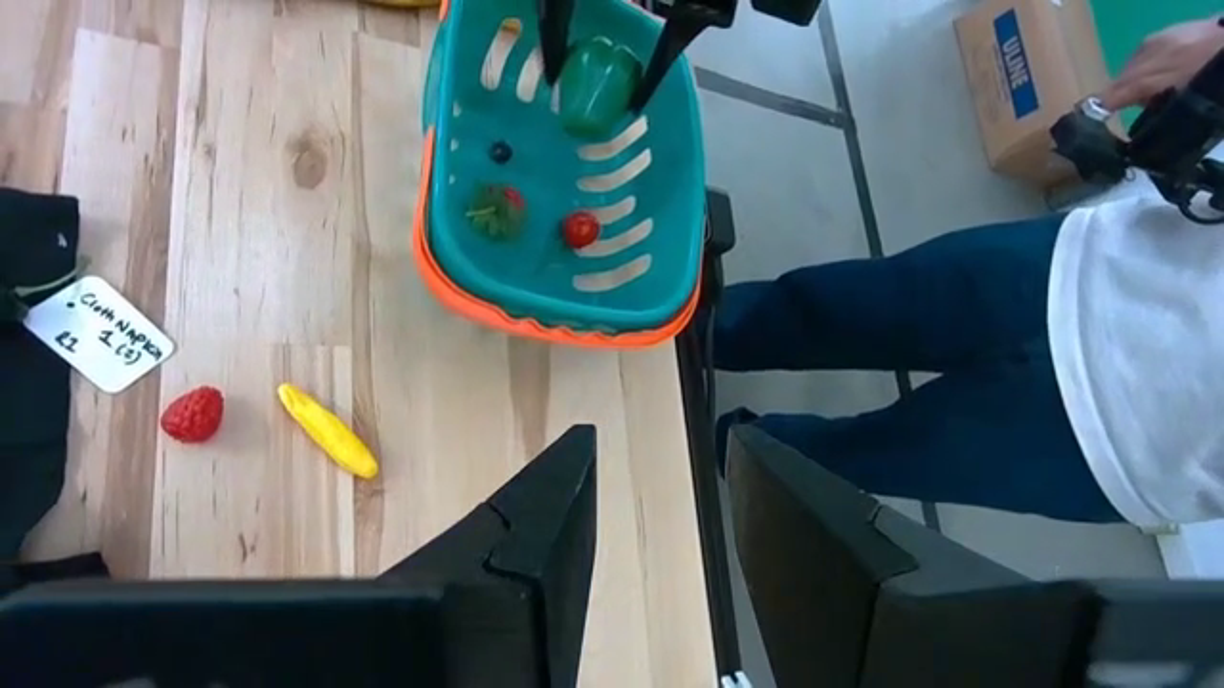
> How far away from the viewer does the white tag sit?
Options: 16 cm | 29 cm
29 cm
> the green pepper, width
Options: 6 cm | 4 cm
4 cm
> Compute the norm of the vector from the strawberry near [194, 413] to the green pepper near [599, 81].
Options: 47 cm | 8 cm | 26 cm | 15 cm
26 cm
